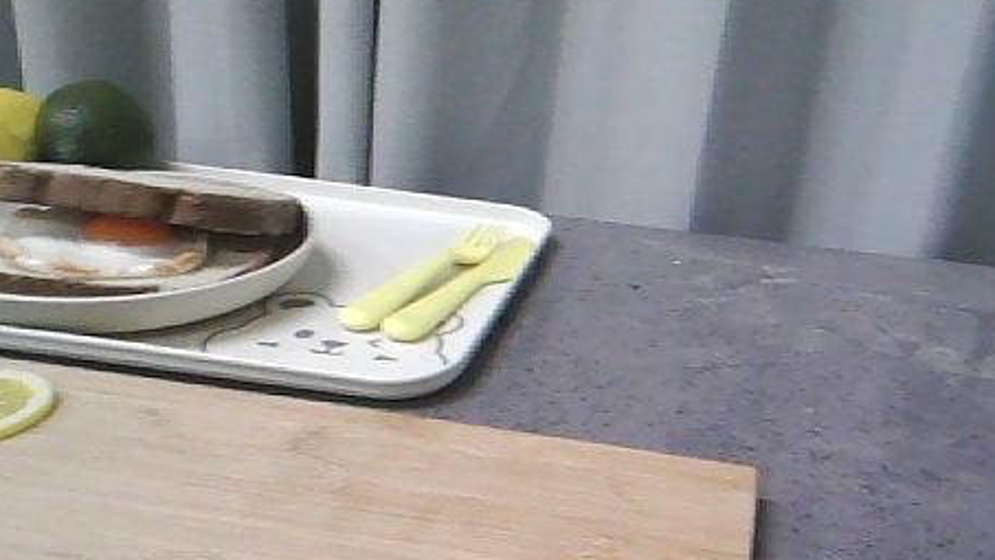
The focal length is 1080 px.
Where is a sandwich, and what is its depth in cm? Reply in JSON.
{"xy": [91, 233], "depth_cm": 53.7}
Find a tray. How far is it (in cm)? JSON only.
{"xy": [286, 339], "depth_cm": 52.1}
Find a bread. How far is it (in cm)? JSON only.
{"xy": [218, 207], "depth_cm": 53.2}
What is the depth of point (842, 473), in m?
0.46
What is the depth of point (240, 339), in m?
0.52
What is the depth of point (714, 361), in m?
0.55
